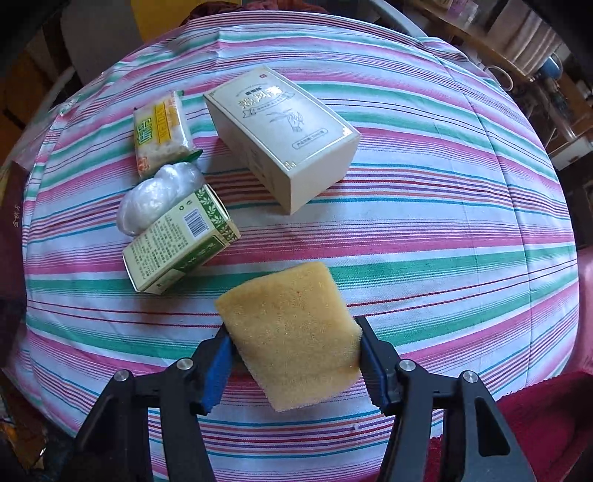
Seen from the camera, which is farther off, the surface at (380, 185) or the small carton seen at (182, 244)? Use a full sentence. Comparing the surface at (380, 185) with the small carton seen at (182, 244), the object at greater depth is the surface at (380, 185).
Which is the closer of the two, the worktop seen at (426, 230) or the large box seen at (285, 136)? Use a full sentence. In the comparison between the worktop seen at (426, 230) and the large box seen at (285, 136), the closer to the camera is the large box.
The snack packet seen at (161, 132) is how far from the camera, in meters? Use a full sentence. The snack packet seen at (161, 132) sits 0.131 metres from the camera.
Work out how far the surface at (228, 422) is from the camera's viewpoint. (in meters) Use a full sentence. The depth at the surface at (228, 422) is 0.113 metres.
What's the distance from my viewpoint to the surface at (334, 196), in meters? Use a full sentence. The camera sees the surface at (334, 196) at a depth of 0.140 metres.
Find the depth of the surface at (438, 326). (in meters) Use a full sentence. The range from the camera to the surface at (438, 326) is 0.126 metres.
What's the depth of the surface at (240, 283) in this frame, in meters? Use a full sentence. Judging by eye, the surface at (240, 283) is 0.131 metres from the camera.
